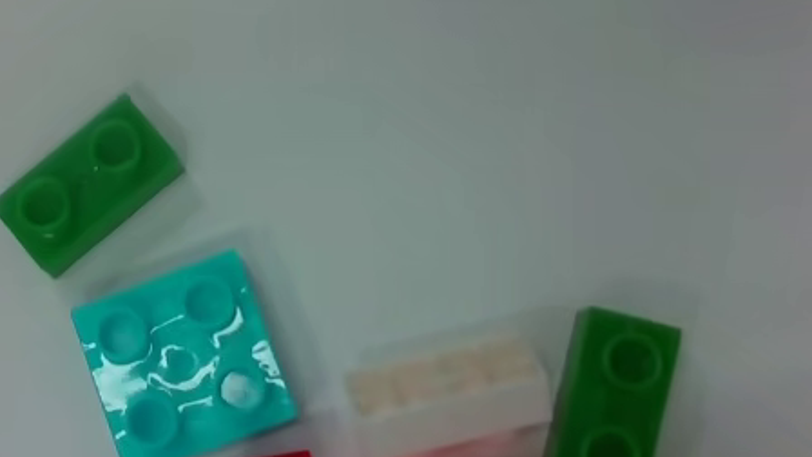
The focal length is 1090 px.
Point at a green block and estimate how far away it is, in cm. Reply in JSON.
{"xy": [91, 184], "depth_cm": 19.3}
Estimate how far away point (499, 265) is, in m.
0.196
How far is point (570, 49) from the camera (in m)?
0.200
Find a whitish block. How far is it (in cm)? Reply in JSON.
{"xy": [421, 401], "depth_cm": 18.1}
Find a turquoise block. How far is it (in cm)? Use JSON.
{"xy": [180, 354], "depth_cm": 18.7}
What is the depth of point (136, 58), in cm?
20.5
